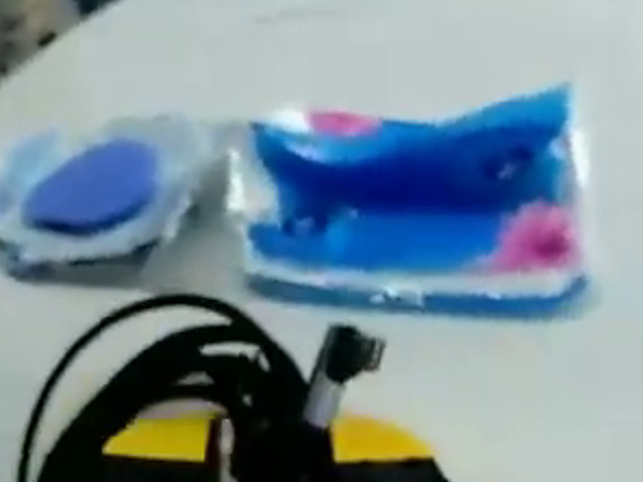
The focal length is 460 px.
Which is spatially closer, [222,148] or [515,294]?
[515,294]

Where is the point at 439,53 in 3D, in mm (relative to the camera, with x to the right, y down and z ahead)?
(83, -125, 288)

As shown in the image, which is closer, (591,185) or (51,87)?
(591,185)

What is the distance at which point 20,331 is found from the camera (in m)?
0.188

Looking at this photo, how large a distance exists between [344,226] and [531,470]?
4.42 inches

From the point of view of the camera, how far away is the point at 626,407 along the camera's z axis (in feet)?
0.356

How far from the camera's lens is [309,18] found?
0.406 metres

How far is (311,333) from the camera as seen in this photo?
15.8cm

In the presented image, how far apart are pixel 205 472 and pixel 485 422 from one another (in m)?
0.080

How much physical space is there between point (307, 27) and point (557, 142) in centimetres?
30.5

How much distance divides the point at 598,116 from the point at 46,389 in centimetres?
28.9

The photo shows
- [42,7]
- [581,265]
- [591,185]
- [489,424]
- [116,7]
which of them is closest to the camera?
[489,424]

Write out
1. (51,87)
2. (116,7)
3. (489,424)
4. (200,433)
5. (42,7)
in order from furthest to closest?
(42,7) → (116,7) → (51,87) → (489,424) → (200,433)

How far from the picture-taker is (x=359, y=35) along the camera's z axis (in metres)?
0.343

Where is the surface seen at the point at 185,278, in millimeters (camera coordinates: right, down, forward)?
(-57, 17, 190)

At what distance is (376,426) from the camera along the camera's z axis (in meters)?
0.100

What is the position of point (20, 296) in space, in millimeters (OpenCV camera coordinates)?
(-159, 32, 208)

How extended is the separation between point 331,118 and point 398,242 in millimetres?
84

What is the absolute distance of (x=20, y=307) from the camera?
201 mm

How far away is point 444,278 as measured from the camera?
0.156m

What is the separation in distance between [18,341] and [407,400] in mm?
177

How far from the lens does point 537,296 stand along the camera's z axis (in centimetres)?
14.1

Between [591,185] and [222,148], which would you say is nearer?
[591,185]
